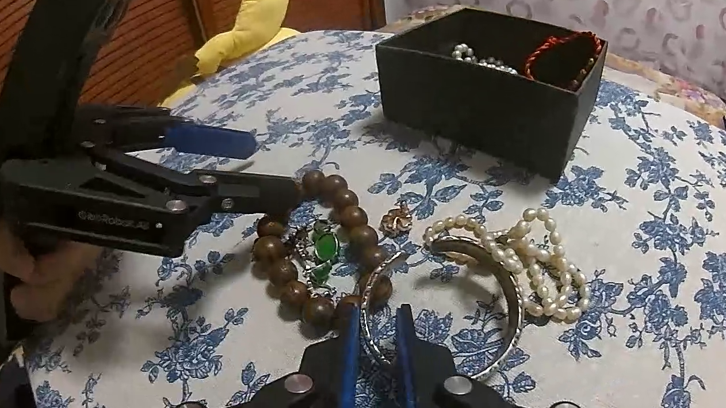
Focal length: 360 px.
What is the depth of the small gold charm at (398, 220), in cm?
18.9
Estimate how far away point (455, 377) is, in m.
0.082
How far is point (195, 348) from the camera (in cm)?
14.0
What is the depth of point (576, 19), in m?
1.495
